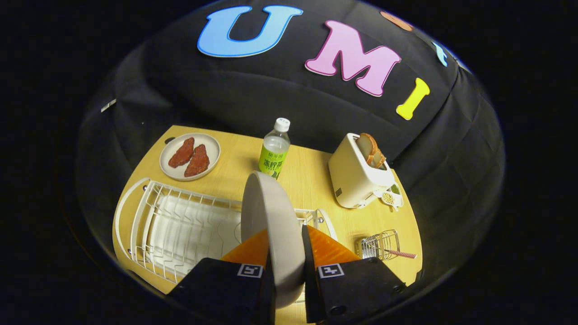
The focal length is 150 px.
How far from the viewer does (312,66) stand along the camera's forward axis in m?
0.372

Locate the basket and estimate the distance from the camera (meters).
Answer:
(377, 246), 0.323 meters

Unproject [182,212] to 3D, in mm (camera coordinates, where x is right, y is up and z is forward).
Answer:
(-253, -115, 254)

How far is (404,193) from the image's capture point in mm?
579

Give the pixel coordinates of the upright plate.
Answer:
[271, 226]

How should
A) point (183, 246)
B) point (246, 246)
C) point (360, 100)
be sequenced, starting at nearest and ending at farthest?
point (246, 246)
point (183, 246)
point (360, 100)

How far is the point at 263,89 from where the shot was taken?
1.410 ft

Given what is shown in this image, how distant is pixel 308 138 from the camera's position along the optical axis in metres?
0.636

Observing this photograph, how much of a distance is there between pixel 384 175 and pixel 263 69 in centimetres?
51.1

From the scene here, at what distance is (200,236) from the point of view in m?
0.236

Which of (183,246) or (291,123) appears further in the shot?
(291,123)

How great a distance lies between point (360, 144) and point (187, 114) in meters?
0.653

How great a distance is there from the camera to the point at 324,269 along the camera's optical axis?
0.061m

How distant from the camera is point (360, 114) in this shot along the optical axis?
1.811ft

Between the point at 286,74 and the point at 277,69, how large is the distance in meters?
0.039

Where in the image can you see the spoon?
[400, 253]

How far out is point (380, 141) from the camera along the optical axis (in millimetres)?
711

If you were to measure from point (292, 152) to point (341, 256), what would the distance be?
0.477m

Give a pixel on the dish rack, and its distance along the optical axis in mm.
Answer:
[181, 226], 231 mm

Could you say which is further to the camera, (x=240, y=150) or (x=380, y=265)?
(x=240, y=150)

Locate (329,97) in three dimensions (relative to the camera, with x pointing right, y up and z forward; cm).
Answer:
(13.6, 30.3, 47.9)
